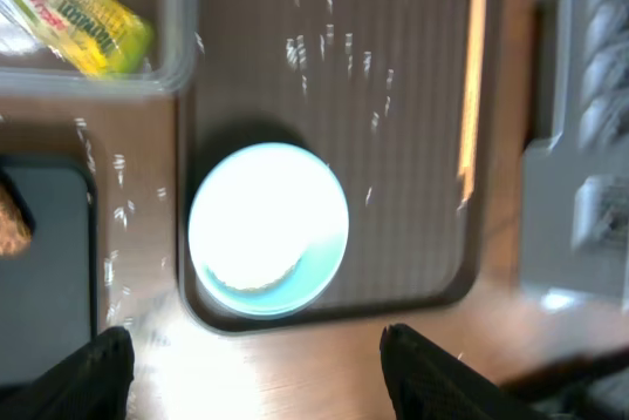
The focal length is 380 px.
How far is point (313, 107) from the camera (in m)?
0.321
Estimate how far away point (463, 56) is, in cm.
36.3
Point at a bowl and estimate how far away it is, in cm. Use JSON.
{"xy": [267, 229], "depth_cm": 30.6}
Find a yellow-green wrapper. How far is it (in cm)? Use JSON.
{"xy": [86, 33], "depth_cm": 25.5}
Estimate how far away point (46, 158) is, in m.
0.262
